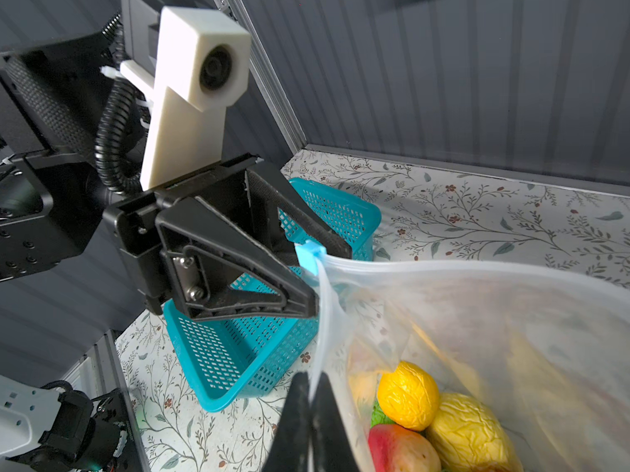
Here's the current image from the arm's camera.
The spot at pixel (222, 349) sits 49 centimetres from the camera.
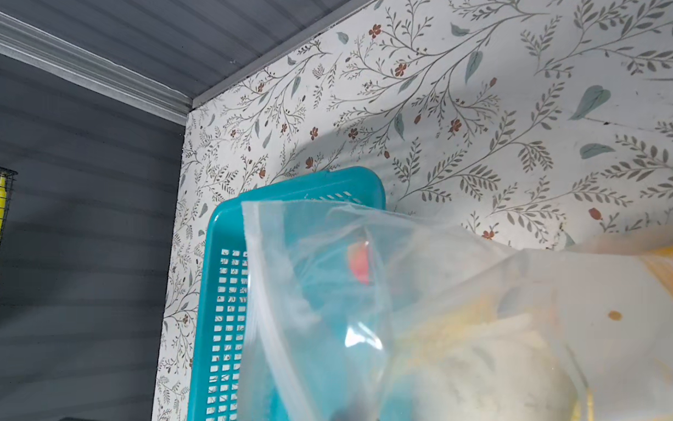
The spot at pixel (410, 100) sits 42 centimetres from the camera.
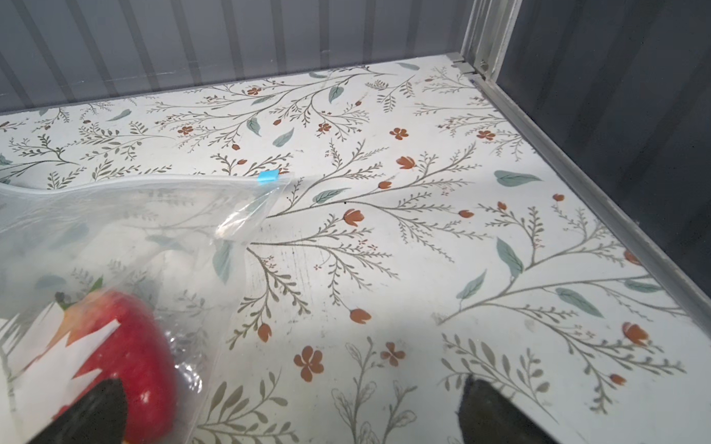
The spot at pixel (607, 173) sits 35 centimetres from the camera.
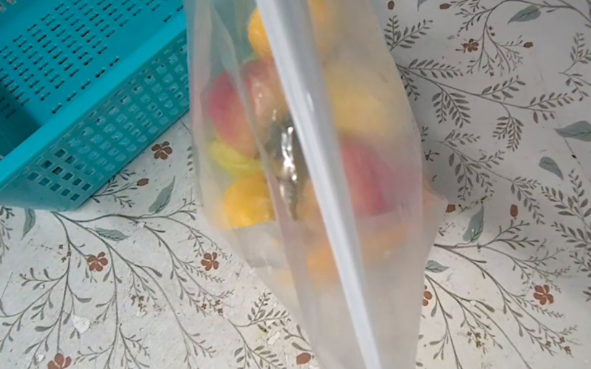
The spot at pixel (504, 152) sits 37 centimetres from the camera.
